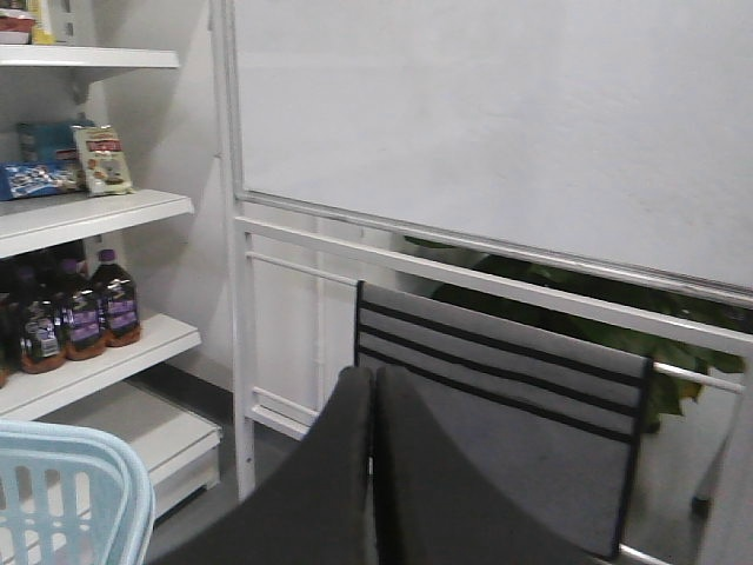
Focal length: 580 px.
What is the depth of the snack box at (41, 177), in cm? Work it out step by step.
Physical span ≈ 6.8 cm
Edges: (41, 163), (42, 196)
Span in the image = √((42 − 41)² + (196 − 163)²) = 33 px
Distance = focal length × physical span / span in the image = 580 × 6.8 / 33 = 119.5 cm
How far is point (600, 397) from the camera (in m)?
0.69
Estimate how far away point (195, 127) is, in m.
1.44
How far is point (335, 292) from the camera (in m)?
1.34
